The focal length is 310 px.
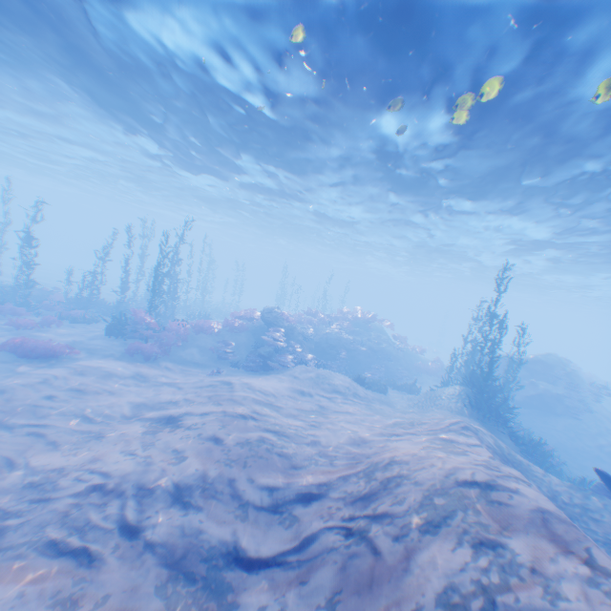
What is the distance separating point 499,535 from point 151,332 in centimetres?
1771

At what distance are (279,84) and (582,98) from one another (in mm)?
9675

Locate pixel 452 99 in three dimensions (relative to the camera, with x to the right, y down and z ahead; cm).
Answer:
(488, -684, 1016)

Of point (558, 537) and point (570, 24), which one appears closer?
point (558, 537)

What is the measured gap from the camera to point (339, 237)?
3925 cm

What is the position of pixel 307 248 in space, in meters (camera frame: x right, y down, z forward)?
(0.46, -10.85, 58.38)

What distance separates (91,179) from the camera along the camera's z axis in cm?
3831

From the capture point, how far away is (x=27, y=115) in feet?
68.1

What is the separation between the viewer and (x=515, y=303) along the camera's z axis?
71.4 m

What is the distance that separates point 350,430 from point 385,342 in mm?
17531

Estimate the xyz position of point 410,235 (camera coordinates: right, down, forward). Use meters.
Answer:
(10.26, -6.83, 29.72)

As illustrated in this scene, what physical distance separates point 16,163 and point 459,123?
176 ft

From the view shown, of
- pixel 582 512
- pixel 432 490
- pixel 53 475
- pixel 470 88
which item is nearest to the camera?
pixel 432 490

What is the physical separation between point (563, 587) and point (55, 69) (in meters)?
22.6

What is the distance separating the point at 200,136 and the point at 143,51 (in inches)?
258

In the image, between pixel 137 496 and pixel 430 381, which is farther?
pixel 430 381

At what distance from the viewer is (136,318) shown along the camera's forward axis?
1727 cm

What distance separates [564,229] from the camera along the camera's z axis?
1925cm

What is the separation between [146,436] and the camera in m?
8.21

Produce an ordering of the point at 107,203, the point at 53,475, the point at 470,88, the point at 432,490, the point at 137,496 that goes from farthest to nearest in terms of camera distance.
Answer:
1. the point at 107,203
2. the point at 470,88
3. the point at 53,475
4. the point at 137,496
5. the point at 432,490

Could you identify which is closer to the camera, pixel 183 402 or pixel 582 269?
pixel 183 402

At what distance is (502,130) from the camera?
36.5 ft

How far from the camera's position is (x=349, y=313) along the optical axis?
28062 millimetres
